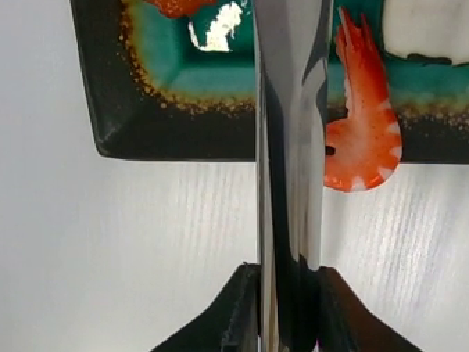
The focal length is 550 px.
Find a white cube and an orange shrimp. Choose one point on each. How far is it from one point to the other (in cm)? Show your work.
White cube: pixel (441, 0), depth ≈ 19.8 cm
Orange shrimp: pixel (364, 143), depth ≈ 22.3 cm
Offset in the image plane ≈ 5.6 cm
Depth offset = 22.3 - 19.8 = 2.5 cm
Distance = sqrt(offset in the image plane^2 + depth offset^2) = sqrt(5.6^2 + 2.5^2) = 6.1 cm
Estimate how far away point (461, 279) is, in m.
0.27
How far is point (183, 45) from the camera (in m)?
0.24
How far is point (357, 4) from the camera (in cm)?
22.4
